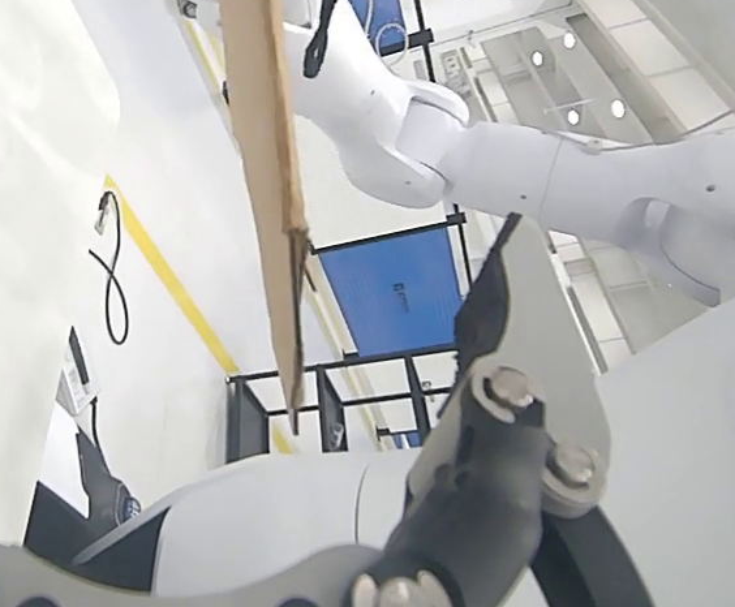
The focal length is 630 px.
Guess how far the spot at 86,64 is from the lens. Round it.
59 centimetres
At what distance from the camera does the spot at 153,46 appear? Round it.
246 centimetres
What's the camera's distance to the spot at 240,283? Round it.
309 centimetres
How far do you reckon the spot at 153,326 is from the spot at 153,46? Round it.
129 centimetres
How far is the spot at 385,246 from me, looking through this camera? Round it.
455 centimetres
